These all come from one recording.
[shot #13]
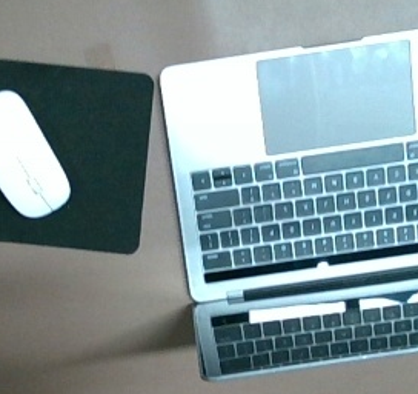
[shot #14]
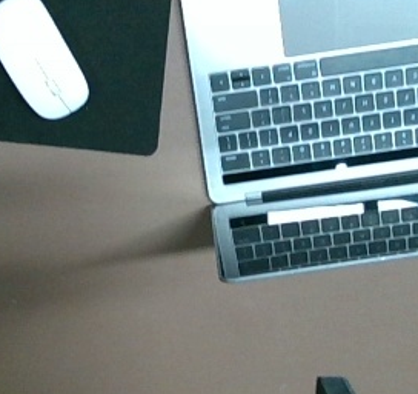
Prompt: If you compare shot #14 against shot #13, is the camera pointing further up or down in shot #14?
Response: down

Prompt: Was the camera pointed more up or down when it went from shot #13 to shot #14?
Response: down

